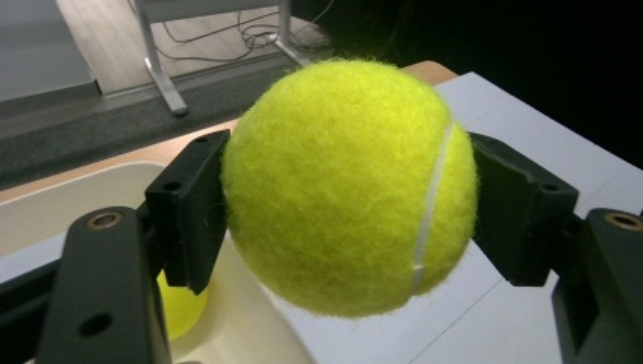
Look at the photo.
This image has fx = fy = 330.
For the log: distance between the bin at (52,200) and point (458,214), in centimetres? 39.0
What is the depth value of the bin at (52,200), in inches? 12.9
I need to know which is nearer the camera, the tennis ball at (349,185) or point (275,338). tennis ball at (349,185)
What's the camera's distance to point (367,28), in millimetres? 1765
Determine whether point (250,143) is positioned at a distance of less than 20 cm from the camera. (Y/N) Y
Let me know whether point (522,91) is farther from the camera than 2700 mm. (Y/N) N
